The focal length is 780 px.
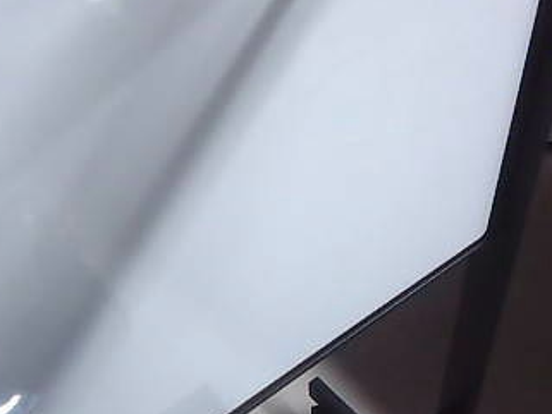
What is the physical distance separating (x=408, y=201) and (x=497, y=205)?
15.7 cm

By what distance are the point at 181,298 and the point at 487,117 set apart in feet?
1.013

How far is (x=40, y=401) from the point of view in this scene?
468 mm

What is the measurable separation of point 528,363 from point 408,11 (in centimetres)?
112.6

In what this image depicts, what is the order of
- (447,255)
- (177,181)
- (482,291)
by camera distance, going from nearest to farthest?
1. (177,181)
2. (447,255)
3. (482,291)

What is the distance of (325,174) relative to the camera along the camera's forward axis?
54.8 cm

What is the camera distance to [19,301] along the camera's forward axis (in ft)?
1.357

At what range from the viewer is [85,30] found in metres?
0.352

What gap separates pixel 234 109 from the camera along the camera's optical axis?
449 millimetres

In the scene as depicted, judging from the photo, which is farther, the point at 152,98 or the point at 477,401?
the point at 477,401

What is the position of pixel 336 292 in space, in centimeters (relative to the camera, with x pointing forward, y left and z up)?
(65.0, -4.9, -7.0)

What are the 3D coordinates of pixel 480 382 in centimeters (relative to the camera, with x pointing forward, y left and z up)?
(97.2, -24.1, -20.9)

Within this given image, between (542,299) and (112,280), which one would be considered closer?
(112,280)

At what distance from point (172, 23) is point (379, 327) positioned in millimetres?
1245

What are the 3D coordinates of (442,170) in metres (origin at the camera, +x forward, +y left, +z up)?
(0.661, -0.135, 0.030)

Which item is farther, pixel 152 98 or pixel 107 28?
pixel 152 98

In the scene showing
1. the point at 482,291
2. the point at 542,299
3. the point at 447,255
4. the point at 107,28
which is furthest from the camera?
the point at 542,299

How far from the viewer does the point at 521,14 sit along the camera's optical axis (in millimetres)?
614

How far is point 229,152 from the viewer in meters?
0.466

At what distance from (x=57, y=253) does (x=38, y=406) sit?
0.117 meters

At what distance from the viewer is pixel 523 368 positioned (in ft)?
4.872

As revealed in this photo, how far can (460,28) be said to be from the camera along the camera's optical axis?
1.858 feet

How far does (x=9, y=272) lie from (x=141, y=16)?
0.150m
